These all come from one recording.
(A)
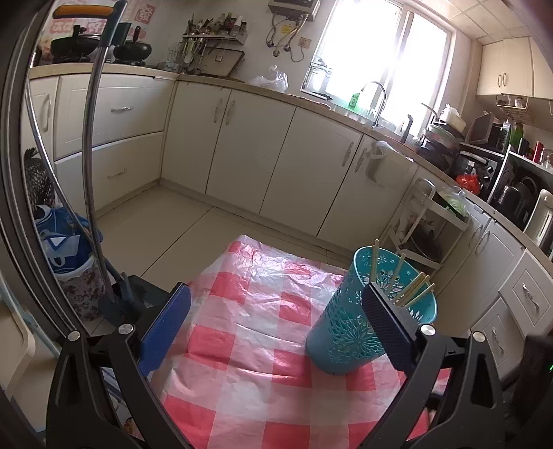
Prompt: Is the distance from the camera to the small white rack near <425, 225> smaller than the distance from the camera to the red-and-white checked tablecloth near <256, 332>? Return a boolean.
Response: false

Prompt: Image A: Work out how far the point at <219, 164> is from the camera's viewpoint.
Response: ~118.9cm

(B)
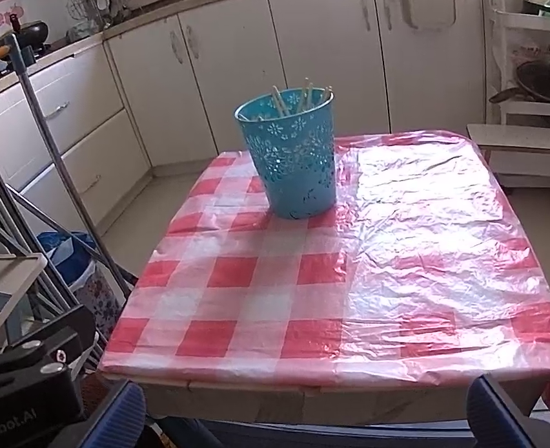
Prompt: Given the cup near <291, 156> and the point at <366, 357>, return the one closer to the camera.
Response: the point at <366, 357>

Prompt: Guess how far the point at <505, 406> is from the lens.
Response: ~8.2cm

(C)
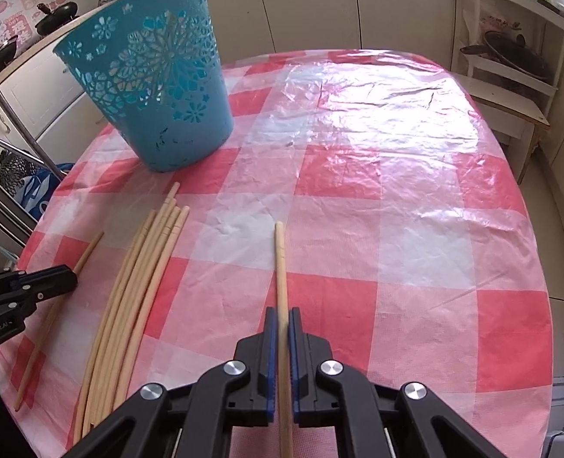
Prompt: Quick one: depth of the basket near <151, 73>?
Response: ~14.7cm

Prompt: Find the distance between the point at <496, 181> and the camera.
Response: ~14.5cm

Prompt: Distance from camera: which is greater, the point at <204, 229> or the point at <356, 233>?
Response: the point at <204, 229>

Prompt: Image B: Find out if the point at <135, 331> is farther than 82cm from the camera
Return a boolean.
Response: false

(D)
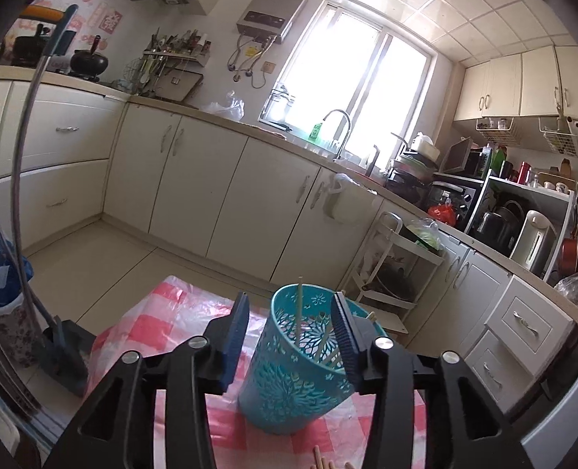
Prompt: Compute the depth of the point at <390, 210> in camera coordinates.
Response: ~115.7cm

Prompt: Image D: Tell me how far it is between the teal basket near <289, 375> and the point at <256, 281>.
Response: ~112.2cm

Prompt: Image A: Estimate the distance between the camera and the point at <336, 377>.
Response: ~23.9cm

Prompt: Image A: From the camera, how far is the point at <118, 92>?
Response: ~61.7cm

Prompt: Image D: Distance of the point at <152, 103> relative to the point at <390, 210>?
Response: ~138.8cm

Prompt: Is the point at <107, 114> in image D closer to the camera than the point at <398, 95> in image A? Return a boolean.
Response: true

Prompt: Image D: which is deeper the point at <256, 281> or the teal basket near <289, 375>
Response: the point at <256, 281>

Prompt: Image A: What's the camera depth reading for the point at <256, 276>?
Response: ~36.2cm

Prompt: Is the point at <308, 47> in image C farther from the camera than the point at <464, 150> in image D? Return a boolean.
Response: false

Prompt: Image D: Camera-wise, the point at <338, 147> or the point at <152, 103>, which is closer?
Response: the point at <152, 103>

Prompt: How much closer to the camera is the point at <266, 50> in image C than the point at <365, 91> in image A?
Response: 31.3cm

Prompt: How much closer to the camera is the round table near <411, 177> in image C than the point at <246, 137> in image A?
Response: 92.0cm

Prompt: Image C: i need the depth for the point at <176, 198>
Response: ~20.1cm

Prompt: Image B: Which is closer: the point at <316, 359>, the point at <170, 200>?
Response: the point at <316, 359>

